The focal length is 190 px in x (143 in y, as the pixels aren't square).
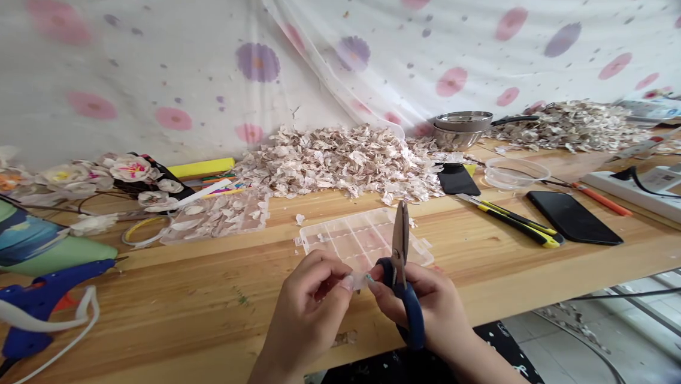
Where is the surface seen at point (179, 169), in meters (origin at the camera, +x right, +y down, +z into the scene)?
(-0.484, -0.090, 0.564)

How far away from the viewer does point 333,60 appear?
0.411 meters

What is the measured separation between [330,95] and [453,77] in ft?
1.217

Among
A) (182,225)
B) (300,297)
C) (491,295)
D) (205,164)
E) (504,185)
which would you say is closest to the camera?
(300,297)

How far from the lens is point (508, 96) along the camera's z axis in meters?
0.610

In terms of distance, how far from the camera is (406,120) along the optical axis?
59.5 cm

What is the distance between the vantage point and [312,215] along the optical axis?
0.404 m

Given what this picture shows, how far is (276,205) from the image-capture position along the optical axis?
1.437 ft

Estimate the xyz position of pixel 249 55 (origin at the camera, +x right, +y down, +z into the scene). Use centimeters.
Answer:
(-19.9, -39.7, 39.3)

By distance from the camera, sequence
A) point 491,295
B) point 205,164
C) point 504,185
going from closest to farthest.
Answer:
point 491,295 → point 504,185 → point 205,164

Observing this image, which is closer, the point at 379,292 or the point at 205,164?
the point at 379,292

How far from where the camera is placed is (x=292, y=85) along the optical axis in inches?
18.03

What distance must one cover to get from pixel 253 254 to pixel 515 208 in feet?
1.728

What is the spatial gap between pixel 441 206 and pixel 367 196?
6.26 inches

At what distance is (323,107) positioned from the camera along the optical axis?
526 millimetres

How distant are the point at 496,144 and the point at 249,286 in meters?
0.887

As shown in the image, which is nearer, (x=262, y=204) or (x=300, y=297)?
(x=300, y=297)

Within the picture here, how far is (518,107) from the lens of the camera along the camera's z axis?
65.7 cm

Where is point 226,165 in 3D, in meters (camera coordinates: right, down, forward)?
(-0.337, -0.105, 0.554)

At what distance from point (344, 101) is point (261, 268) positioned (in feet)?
1.802

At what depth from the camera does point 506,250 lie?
0.311 m

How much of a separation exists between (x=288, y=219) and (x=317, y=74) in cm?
46.9

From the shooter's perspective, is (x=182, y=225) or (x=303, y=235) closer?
(x=303, y=235)
